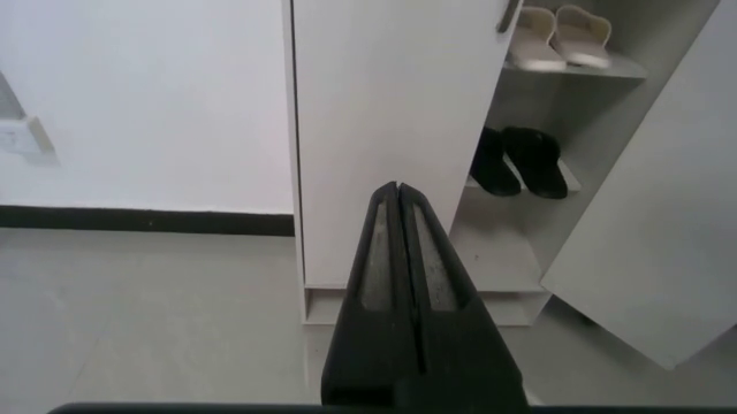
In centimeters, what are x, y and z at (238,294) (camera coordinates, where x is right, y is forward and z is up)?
(-31.5, 94.2, -20.7)

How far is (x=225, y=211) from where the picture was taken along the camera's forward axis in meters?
1.027

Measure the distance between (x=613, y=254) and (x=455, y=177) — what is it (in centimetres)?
35.9

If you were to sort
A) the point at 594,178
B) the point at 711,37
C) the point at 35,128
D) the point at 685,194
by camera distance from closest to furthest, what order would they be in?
the point at 711,37 < the point at 685,194 < the point at 594,178 < the point at 35,128

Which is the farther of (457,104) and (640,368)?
(640,368)

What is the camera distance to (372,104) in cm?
52.1

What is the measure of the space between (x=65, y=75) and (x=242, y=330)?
66.4 cm

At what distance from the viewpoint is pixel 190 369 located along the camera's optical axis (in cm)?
80.9

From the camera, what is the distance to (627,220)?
65.7 cm

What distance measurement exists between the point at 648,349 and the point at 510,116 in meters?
0.563

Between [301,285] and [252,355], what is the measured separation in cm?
21.7

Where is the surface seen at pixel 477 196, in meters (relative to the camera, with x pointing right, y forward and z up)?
(0.314, 1.046, 0.045)

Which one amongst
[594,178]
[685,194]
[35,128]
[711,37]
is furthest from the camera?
[35,128]

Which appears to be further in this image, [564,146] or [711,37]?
[564,146]

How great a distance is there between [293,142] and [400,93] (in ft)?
0.546

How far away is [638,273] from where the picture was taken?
68.3 centimetres

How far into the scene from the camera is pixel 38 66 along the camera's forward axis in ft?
2.506

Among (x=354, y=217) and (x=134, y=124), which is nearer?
(x=354, y=217)

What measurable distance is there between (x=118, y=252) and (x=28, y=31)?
53.2cm

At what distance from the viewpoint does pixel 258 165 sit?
36.92 inches

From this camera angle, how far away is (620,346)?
0.937m

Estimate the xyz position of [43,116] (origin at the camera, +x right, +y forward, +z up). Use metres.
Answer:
(-0.713, 0.831, 0.213)

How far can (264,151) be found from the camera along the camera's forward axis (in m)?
0.911
